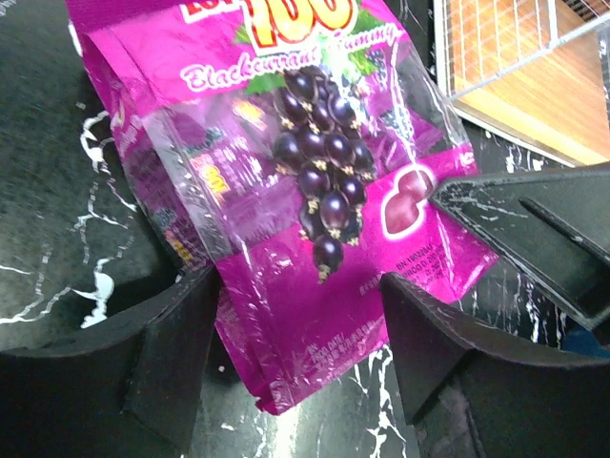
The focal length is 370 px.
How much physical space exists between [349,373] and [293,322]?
93 mm

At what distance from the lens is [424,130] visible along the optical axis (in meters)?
0.165

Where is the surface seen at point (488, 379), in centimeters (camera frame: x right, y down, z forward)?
(3.3, 2.7, 6.7)

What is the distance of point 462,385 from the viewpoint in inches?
3.07

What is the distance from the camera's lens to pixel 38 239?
0.139m

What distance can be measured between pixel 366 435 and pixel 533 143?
0.297 m

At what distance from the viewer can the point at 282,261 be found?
0.420 feet

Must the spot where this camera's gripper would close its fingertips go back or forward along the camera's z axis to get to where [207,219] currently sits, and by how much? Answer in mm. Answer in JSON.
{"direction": "back", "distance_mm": 29}

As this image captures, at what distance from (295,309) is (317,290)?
11 mm

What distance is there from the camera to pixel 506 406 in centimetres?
6.2

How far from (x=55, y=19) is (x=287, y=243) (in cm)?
13.5

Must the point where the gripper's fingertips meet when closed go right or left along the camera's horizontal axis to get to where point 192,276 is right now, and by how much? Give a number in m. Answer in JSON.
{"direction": "left", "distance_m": 0.038}

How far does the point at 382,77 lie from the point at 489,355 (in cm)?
12.4

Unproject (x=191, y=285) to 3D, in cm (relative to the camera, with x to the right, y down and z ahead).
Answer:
(-3.7, 1.7, 11.8)

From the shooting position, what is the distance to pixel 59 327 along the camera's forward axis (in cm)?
13.9

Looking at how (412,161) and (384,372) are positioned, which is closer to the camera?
(412,161)

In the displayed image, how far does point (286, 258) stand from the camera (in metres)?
0.129

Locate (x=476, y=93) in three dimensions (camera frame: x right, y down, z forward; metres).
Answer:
(0.133, -0.109, 0.289)

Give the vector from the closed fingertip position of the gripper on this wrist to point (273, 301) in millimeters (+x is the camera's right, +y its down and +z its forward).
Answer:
(-9, 4, -22)

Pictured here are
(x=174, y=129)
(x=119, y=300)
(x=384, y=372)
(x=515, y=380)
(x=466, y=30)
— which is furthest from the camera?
(x=466, y=30)

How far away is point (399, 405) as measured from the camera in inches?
8.80

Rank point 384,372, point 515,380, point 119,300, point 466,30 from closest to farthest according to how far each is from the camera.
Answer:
point 515,380 < point 119,300 < point 384,372 < point 466,30

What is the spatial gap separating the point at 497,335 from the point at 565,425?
0.110 feet

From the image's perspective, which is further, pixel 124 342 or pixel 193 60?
pixel 193 60

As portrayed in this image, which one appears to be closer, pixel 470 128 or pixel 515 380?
pixel 515 380

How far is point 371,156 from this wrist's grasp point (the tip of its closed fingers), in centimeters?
5.8

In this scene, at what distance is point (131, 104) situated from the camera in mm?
117
